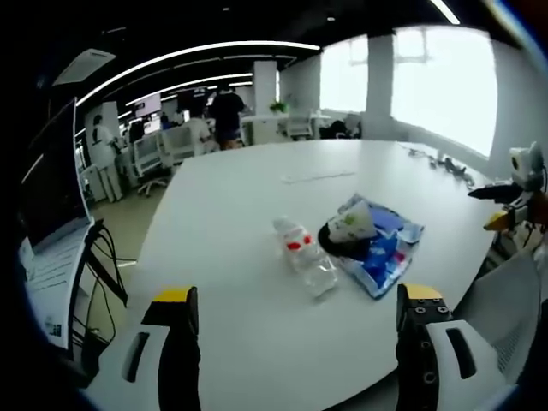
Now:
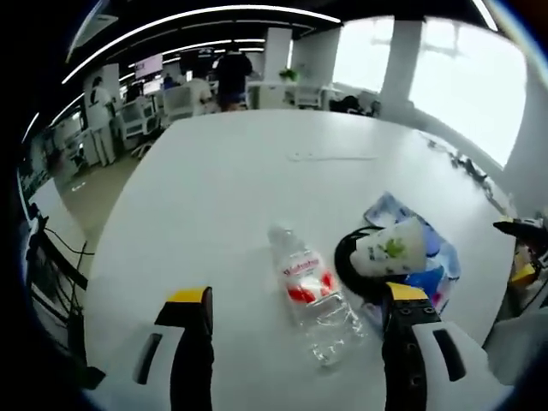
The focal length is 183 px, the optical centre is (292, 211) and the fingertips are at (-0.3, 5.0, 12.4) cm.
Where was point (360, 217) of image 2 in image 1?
[336, 213]
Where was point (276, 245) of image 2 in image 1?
[278, 227]
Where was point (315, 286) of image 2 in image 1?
[302, 243]
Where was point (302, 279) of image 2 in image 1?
[294, 239]
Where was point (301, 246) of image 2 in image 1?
[293, 225]
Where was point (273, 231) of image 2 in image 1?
[276, 221]
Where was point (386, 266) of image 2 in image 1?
[348, 232]
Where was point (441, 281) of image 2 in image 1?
[398, 243]
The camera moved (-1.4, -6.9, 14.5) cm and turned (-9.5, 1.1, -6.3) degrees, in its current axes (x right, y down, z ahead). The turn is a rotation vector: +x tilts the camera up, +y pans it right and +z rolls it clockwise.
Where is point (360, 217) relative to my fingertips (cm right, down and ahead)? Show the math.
In image 1: (336, 213)
Lens distortion: small
Without the rotation = (336, 213) rotated by (9.5, -1.1, 6.3) degrees = (334, 187)
Disparity in y = 187 − 217 = -30 px
Pixels from centre = 187 − 211 = -24 px
Depth = (focal length × move down − pixels from centre × move ahead) ÷ disparity = (183 × (-6.9) − (-24) × 14.5) ÷ (-30) = (-1262.7 − (-348)) ÷ (-30) = -914.7 ÷ (-30) = 30.5 cm
Right of the camera ≈ 12.1 cm
Down from the camera ≈ 1.2 cm
Offset = (right, down, depth) − fingertips = (12.1, 1.2, 30.5) − (-0.3, 5.0, 12.4) = (12.4, -3.8, 18.1) cm
Would the fingertips close on that exact spot? no
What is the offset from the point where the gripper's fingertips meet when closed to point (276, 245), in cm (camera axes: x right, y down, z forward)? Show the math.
In image 1: (278, 227)
Lens distortion: small
Without the rotation = (278, 227) rotated by (9.5, -1.1, 6.3) degrees = (274, 195)
Disparity in y = 195 − 245 = -50 px
Pixels from centre = 195 − 211 = -16 px
Depth = (focal length × move down − pixels from centre × move ahead) ÷ disparity = (183 × (-6.9) − (-16) × 14.5) ÷ (-50) = (-1262.7 − (-232)) ÷ (-50) = -1030.7 ÷ (-50) = 20.6 cm
Right of the camera = (x − centre x) × depth ÷ focal length = (276 − 292) × 20.6 ÷ 183 = -1.8 cm
Down from the camera = (y − centre y) × depth ÷ focal length = (245 − 211) × 20.6 ÷ 183 = 3.8 cm
Offset = (right, down, depth) − fingertips = (-1.8, 3.8, 20.6) − (-0.3, 5.0, 12.4) = (-1.5, -1.2, 8.2) cm
Would the fingertips close on that exact spot? no
